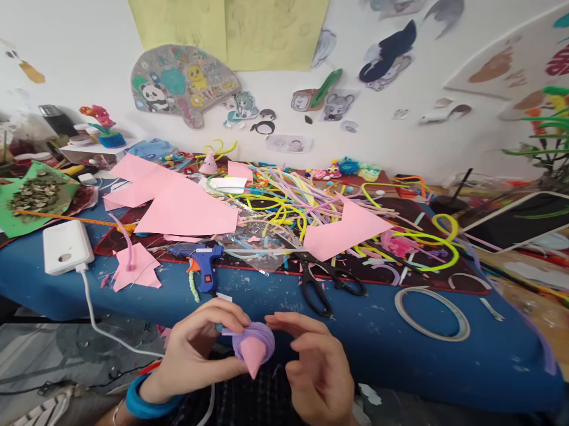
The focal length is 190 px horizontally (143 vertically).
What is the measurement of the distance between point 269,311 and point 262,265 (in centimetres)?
9.1

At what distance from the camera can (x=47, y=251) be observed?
0.809 ft

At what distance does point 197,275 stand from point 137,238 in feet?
0.580

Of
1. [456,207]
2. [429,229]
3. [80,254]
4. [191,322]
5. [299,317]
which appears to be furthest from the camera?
[456,207]

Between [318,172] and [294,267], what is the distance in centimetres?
41.7

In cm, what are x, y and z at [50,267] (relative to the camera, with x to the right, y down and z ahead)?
(-40.3, 12.7, 23.1)

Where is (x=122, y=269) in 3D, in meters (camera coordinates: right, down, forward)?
(-0.286, 0.135, 0.271)

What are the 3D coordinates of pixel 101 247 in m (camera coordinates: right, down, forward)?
(-0.367, 0.092, 0.298)

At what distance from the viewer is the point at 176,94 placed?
47.6 centimetres

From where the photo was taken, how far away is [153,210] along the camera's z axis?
1.227 ft

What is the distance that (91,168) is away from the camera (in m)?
0.517

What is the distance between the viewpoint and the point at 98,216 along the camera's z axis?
0.349 meters

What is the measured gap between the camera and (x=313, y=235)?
40.6 centimetres

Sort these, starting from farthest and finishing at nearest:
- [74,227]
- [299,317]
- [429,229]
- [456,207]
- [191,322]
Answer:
[456,207], [429,229], [74,227], [299,317], [191,322]

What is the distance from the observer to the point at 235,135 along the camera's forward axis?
0.585m

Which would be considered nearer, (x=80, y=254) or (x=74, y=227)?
(x=80, y=254)

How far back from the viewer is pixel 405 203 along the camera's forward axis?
1.858 ft

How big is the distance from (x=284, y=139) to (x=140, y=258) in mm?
581

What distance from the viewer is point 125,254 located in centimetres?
27.8

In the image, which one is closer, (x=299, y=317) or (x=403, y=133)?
(x=299, y=317)

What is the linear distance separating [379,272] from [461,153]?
0.553m

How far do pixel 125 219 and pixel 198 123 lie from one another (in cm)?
44.1

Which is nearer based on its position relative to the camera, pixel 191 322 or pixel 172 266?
pixel 191 322
